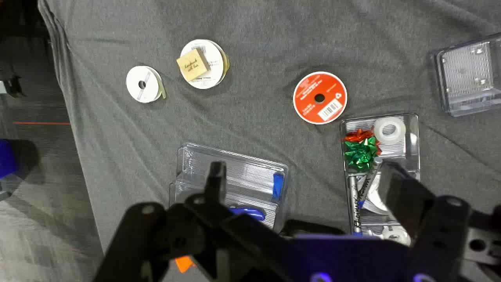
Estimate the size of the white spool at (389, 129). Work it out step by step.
True size ~ 5.2 cm
Edges: (389, 116), (389, 143)
Size in pixels = 143 - 116 = 27 px
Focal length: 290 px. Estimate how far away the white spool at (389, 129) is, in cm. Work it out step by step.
Distance from the camera = focal length * true size / size in pixels = 290 * 5.2 / 27 = 55.9 cm
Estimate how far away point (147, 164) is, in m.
0.75
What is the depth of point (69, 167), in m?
1.79
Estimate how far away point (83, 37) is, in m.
0.68
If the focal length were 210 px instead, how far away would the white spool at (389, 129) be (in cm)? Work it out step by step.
Distance from the camera = focal length * true size / size in pixels = 210 * 5.2 / 27 = 40.4 cm
